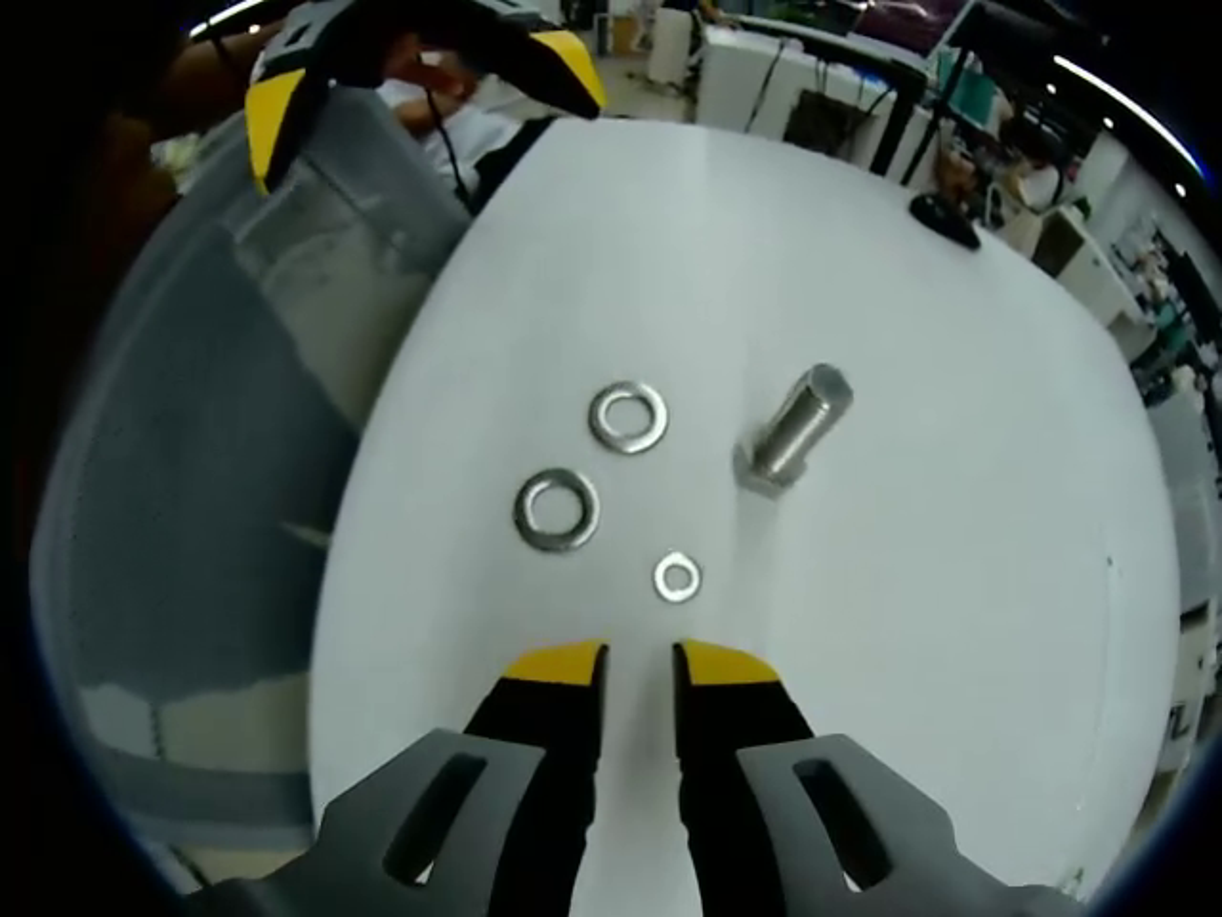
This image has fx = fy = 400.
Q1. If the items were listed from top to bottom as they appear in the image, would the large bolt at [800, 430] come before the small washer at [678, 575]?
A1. yes

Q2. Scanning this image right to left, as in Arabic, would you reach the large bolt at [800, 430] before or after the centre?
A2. before

